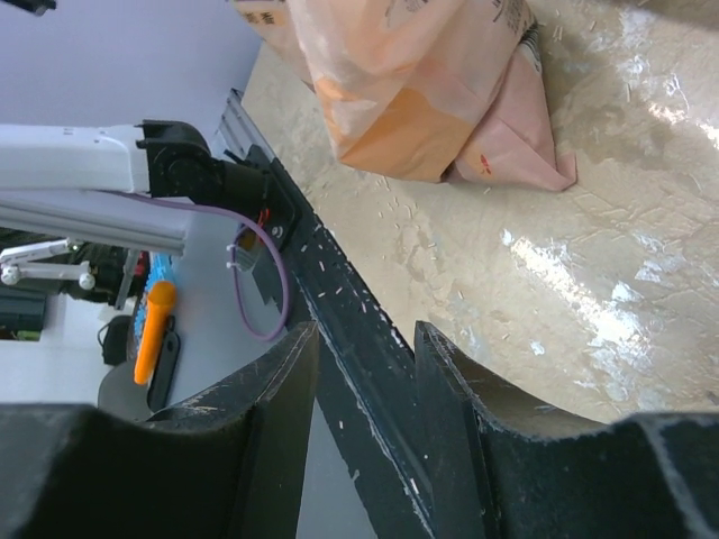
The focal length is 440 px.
Query: Pixel (646, 172) and pixel (24, 34): which of them is farther from the lens?
Result: Pixel (24, 34).
Query: What's the camera depth reading for pixel (491, 40)? Answer in cm.
Result: Roughly 21.9 centimetres.
Query: Depth estimate for pixel (648, 387), please. Answer in cm.
Result: Roughly 19.9 centimetres.
Query: Give me the depth of pixel (279, 520). Answer in cm.
Result: Roughly 8.7 centimetres.
Query: which is nearer, pixel (381, 403) or pixel (500, 367)
Result: Pixel (500, 367).
Query: Estimate, in the real 3D scene, the distance from pixel (500, 367) to pixel (646, 172). Answer in cm.
Result: Roughly 12.9 centimetres.
